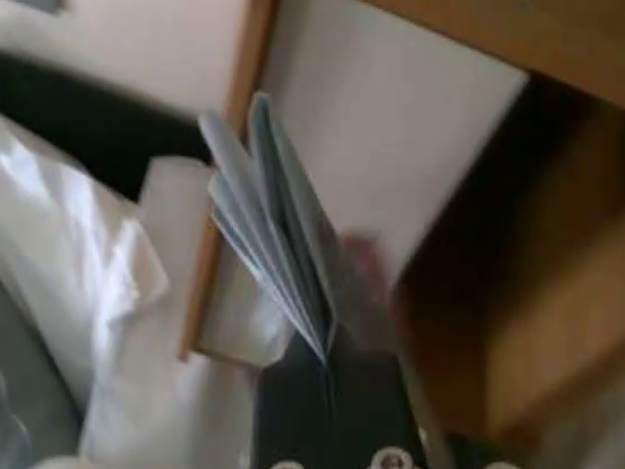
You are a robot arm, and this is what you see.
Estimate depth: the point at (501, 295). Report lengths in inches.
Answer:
27.2 in.
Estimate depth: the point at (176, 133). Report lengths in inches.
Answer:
32.0 in.
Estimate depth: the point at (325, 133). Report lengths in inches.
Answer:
14.1 in.
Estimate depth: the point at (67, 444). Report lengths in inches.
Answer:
27.4 in.
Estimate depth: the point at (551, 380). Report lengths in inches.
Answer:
23.0 in.
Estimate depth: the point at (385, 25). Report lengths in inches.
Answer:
12.0 in.
